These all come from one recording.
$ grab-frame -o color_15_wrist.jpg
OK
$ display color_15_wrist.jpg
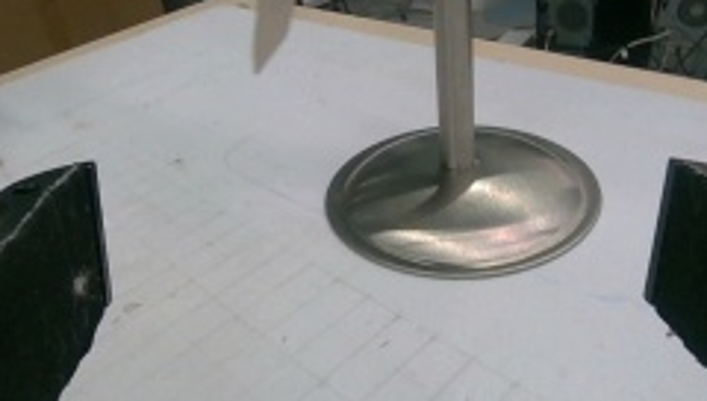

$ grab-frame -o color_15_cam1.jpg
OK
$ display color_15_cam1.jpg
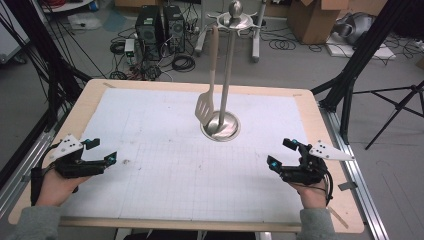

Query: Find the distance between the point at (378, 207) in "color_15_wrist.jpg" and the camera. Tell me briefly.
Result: Approximately 34.9 cm.
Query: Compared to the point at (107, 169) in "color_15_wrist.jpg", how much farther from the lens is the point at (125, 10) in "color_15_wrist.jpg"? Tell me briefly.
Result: Estimated 147.5 cm.
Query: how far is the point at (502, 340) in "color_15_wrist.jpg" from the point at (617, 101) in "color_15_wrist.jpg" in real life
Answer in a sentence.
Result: It's about 22.5 cm.
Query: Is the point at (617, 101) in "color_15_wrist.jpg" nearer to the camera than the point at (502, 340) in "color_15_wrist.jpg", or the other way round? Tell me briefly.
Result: The point at (502, 340) in "color_15_wrist.jpg", it seems.
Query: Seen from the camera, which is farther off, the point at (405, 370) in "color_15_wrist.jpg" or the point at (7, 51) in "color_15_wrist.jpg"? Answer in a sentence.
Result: My answer is the point at (7, 51) in "color_15_wrist.jpg".
